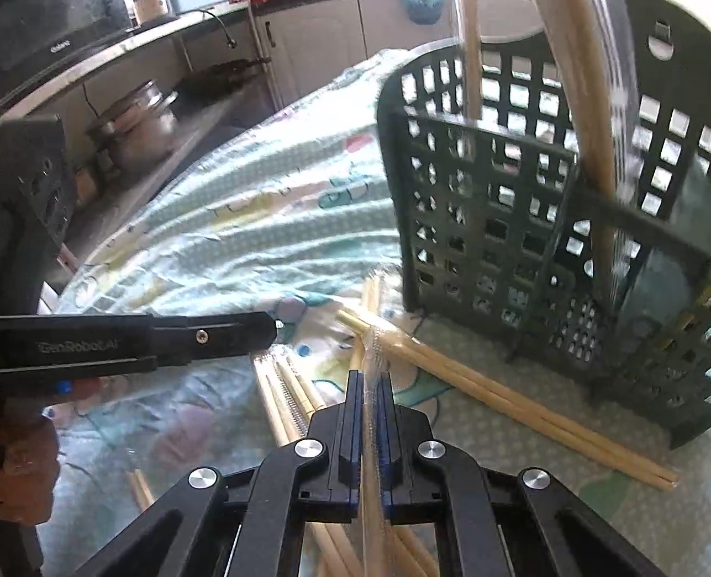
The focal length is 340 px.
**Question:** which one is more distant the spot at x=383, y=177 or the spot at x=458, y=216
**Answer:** spot at x=383, y=177

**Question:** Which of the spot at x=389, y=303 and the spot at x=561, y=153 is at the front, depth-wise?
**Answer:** spot at x=561, y=153

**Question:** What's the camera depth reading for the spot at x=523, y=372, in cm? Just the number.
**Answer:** 14.0

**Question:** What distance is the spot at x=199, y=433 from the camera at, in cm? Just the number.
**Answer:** 14.5

